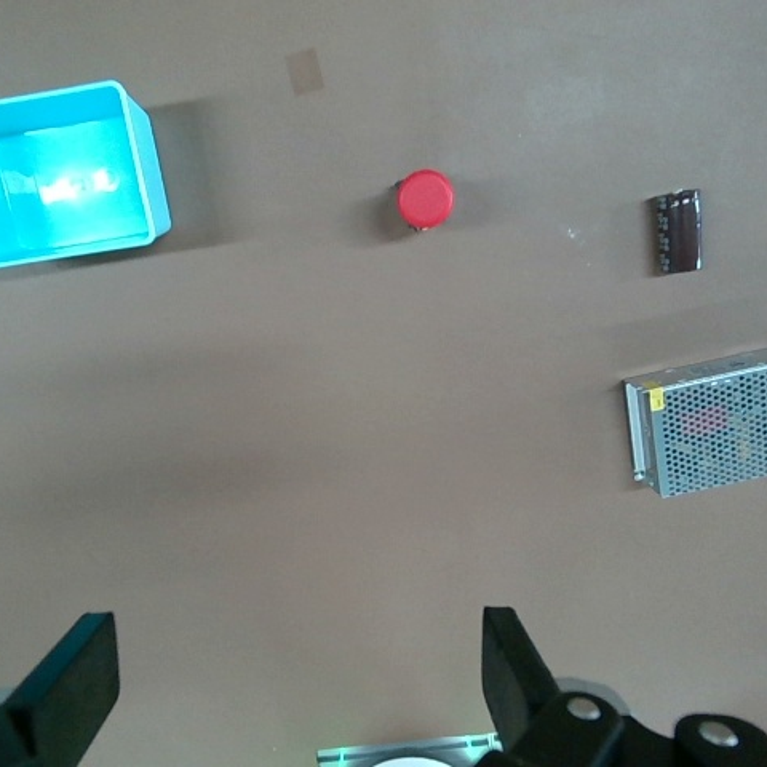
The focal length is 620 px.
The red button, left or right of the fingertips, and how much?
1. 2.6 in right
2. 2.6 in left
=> 1
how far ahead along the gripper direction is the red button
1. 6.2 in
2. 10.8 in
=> 2
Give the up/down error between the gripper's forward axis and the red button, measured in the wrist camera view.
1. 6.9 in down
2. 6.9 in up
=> 2
